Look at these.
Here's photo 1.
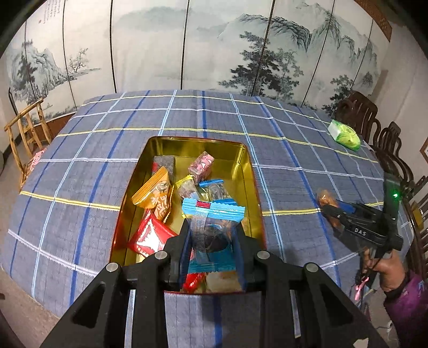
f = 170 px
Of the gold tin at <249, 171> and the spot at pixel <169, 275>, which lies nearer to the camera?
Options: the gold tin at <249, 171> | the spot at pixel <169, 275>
the spot at pixel <169, 275>
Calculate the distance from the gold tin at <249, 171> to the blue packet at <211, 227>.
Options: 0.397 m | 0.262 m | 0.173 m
0.173 m
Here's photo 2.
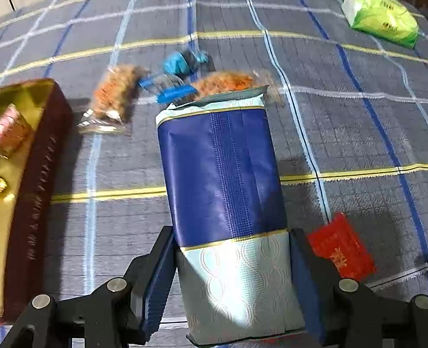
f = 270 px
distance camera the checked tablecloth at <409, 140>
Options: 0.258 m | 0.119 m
0.258 m
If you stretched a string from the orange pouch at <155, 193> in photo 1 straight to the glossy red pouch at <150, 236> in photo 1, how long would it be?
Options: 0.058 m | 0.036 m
0.058 m
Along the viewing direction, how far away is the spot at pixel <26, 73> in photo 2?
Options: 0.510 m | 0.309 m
0.309 m
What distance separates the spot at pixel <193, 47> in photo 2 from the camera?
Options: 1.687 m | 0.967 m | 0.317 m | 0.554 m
0.317 m
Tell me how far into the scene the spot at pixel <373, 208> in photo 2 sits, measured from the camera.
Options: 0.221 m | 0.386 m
0.221 m
